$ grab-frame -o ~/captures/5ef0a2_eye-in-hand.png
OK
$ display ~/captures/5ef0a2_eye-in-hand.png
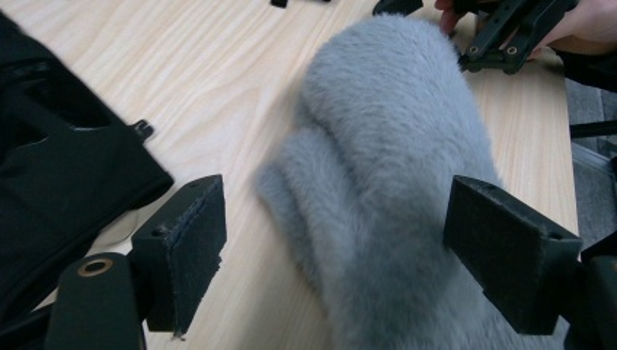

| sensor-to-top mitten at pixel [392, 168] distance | 13cm. |
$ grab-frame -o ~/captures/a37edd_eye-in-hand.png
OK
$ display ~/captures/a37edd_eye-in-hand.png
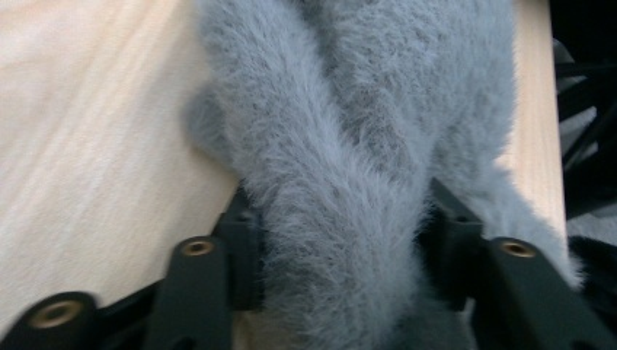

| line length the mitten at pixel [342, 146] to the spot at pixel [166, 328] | 6cm. |
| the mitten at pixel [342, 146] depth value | 8cm. |
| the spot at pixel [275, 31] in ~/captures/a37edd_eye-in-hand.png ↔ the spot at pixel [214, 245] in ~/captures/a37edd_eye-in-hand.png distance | 6cm. |
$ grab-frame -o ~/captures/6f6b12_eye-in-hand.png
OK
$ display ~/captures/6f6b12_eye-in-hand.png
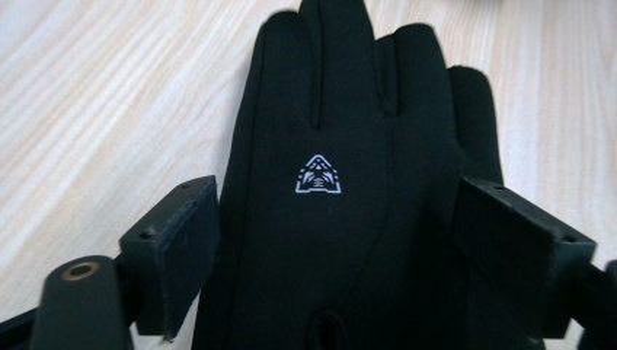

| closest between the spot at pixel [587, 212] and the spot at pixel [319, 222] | The spot at pixel [319, 222]. |
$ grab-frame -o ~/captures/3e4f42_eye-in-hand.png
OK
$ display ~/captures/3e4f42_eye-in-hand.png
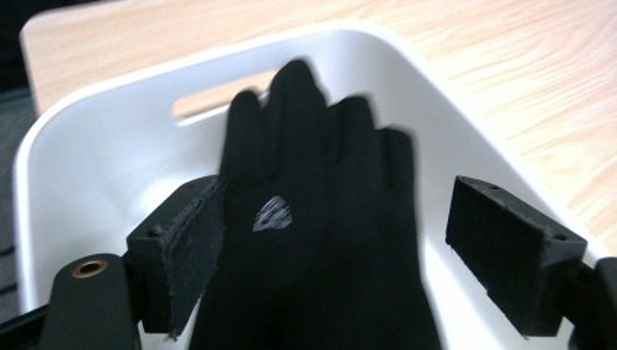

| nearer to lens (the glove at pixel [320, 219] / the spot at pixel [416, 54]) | The glove at pixel [320, 219]. |
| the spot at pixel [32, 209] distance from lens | 14cm. |
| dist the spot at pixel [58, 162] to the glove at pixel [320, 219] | 14cm. |
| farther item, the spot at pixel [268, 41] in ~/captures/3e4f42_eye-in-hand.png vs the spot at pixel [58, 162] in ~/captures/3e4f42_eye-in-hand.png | The spot at pixel [268, 41] in ~/captures/3e4f42_eye-in-hand.png. |
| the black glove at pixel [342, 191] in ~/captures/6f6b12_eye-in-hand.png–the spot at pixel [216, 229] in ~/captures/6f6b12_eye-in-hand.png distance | 4cm. |
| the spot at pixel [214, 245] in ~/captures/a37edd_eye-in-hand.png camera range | 7cm. |
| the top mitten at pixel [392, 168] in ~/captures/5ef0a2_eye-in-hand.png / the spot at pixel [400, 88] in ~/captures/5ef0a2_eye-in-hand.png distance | 4cm. |
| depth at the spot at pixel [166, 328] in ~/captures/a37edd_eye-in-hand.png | 5cm. |
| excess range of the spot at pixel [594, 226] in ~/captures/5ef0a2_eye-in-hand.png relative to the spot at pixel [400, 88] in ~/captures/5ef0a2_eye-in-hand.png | 101cm. |
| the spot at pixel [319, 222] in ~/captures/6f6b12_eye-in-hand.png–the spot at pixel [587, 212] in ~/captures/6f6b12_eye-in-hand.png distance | 13cm. |
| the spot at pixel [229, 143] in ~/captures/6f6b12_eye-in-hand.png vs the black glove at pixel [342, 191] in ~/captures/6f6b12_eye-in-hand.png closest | The black glove at pixel [342, 191] in ~/captures/6f6b12_eye-in-hand.png. |
